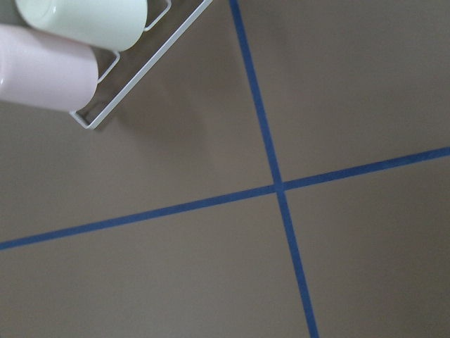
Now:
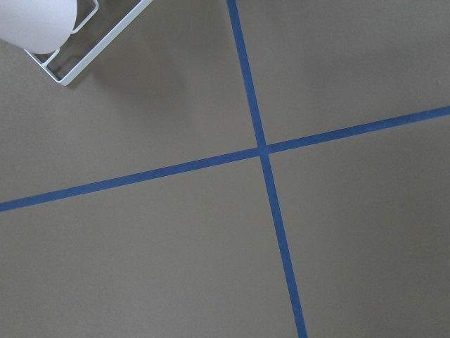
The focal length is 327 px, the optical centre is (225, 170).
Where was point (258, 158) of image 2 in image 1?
[274, 194]
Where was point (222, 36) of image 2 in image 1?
[237, 77]
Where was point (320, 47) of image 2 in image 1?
[334, 84]
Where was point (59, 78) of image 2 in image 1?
[87, 122]
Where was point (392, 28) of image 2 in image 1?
[409, 62]
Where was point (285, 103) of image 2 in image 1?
[299, 141]
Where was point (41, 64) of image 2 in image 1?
[72, 112]
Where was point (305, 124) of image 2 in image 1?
[320, 161]
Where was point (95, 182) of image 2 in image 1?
[123, 218]
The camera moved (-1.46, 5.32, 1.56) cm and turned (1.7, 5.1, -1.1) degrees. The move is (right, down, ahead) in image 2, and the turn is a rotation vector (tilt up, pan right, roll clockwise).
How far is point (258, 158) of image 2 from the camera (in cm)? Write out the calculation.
In image 1: (274, 194)
Lens distortion: small
Corrected for the turn = (274, 194) rotated by (-1.7, -5.1, 1.1) degrees = (244, 204)
Disparity in y = 204 - 158 = 46 px
Pixels from centre = 204 - 170 = 34 px
Depth = (focal length · move down - pixels from centre · move ahead) / disparity = (327 · 5.32 - 34 · 1.56) / 46 = (1739.64 - 53.04) / 46 = 1686.6 / 46 = 36.7 cm
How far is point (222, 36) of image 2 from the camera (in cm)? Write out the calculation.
In image 1: (237, 77)
Lens distortion: small
Corrected for the turn = (237, 77) rotated by (-1.7, -5.1, 1.1) degrees = (210, 87)
Disparity in y = 87 - 36 = 51 px
Pixels from centre = 87 - 170 = -83 px
Depth = (focal length · move down - pixels from centre · move ahead) / disparity = (327 · 5.32 - (-83) · 1.56) / 51 = (1739.64 - (-129.48)) / 51 = 1869.12 / 51 = 36.6 cm
